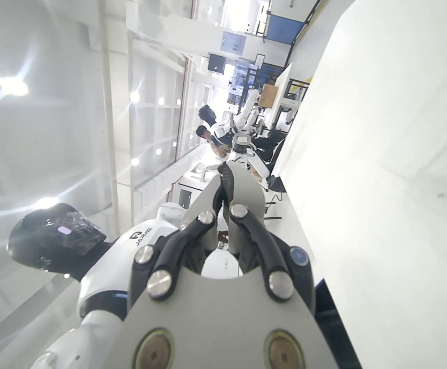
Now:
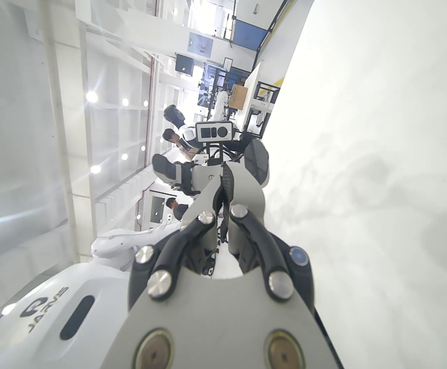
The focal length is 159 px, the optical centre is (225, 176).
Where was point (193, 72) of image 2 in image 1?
[224, 70]
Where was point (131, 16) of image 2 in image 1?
[170, 22]
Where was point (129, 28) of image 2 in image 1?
[168, 33]
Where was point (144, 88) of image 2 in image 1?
[178, 87]
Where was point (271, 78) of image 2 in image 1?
[304, 74]
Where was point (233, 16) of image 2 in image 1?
[267, 11]
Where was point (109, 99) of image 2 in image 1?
[148, 98]
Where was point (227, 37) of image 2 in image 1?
[261, 30]
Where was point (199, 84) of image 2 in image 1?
[229, 82]
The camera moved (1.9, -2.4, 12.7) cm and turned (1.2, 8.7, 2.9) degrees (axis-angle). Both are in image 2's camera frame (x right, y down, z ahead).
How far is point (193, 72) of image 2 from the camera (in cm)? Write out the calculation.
In image 1: (224, 70)
Lens distortion: small
Without the rotation = (224, 70) rotated by (-1.2, -8.7, -2.9) degrees = (195, 74)
Parallax in x = 195 − 193 = 2 px, too small to triangulate
Estimated depth ≈ 475.7 cm
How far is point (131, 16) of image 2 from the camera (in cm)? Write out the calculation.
In image 1: (170, 22)
Lens distortion: small
Without the rotation = (170, 22) rotated by (-1.2, -8.7, -2.9) degrees = (134, 21)
Parallax in y = 21 − 16 = 5 px, too small to triangulate
Estimated depth ≈ 315.6 cm
